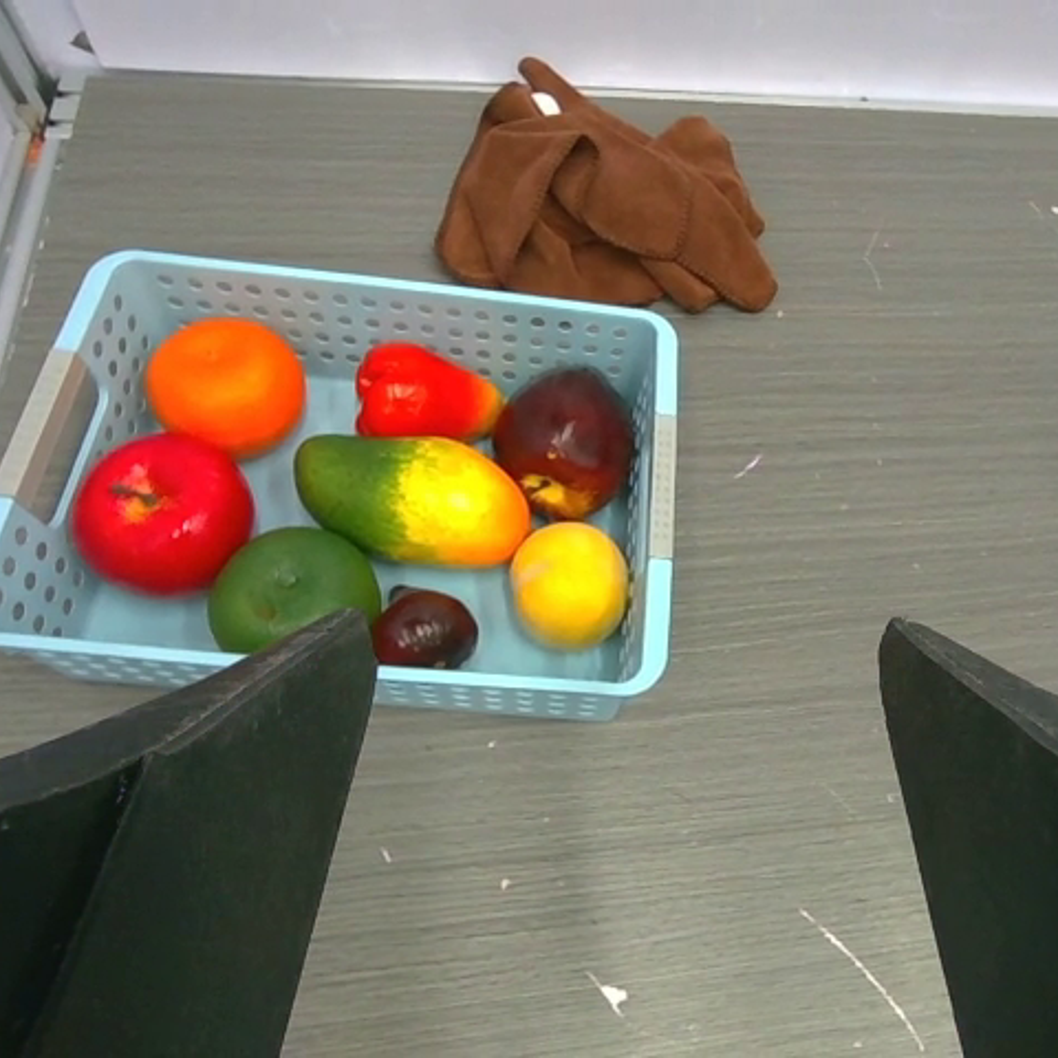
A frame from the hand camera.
To list the red apple near (164, 508) after the dark purple fruit near (424, 629) when naming things across the image from one edge to the other, which edge, left or right, do you begin at?
=> right
Suppose the red apple near (164, 508) and the dark purple fruit near (424, 629) trade spots. Would the red apple near (164, 508) then be the one farther right in the image?
=> yes
